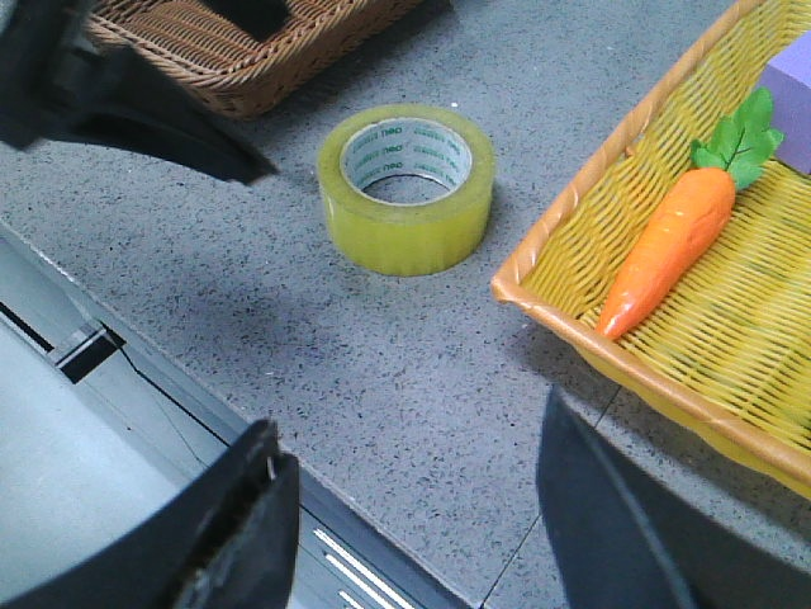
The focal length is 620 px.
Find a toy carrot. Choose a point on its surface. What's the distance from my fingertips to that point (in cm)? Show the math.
Where the fingertips would meet: pixel (417, 461), depth ≈ 11.7 cm
Toy carrot: pixel (693, 212), depth ≈ 36.2 cm
Ahead = object depth - fingertip depth = 36.2 - 11.7 = 24.5 cm
Right of the fingertips ≈ 16.5 cm
Down from the fingertips ≈ -7.6 cm
Distance = sqrt(ahead^2 + right^2 + down^2) = sqrt(24.5^2 + 16.5^2 + (-7.6)^2) = 30.5 cm
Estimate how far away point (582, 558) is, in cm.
9.3
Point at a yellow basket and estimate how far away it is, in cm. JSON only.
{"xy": [719, 360], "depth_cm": 34.4}
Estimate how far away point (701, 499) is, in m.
0.305
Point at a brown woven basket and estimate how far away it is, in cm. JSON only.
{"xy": [241, 76], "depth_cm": 40.9}
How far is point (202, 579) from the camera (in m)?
0.071
